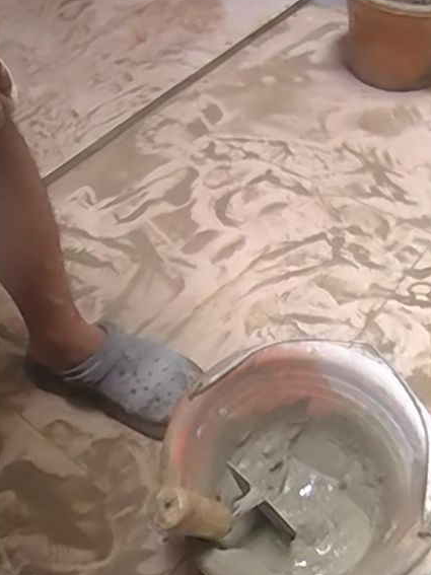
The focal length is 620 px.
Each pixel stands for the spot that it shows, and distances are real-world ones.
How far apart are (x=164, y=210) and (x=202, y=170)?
10.9cm

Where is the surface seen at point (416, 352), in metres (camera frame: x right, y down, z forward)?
(0.272, 0.088, 0.834)

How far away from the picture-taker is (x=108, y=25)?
1.384m

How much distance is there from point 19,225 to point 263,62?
0.810m

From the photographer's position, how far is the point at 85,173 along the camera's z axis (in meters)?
1.084

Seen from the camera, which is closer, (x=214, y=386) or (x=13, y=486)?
(x=214, y=386)

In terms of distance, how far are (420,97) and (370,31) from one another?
0.187 meters

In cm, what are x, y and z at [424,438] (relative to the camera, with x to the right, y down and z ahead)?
(19.6, 14.2, 57.8)

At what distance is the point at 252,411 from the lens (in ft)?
2.287

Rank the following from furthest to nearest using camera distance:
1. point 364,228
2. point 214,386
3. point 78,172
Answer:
point 78,172 > point 364,228 > point 214,386

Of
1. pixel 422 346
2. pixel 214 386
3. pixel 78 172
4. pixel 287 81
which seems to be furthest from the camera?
pixel 287 81

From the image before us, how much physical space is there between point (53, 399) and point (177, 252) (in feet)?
0.978

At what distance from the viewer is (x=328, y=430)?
698 mm

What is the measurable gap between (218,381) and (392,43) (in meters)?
0.916

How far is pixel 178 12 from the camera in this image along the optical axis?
1.437 m

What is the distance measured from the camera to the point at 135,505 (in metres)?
0.718

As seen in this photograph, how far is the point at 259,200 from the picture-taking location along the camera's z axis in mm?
1040

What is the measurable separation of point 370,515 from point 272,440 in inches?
5.22

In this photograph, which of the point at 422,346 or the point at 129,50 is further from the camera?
the point at 129,50

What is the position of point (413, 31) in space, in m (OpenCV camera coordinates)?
(0.385, -0.498, 1.199)

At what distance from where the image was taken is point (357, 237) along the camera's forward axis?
3.174 ft

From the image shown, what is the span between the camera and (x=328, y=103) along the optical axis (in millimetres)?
1197
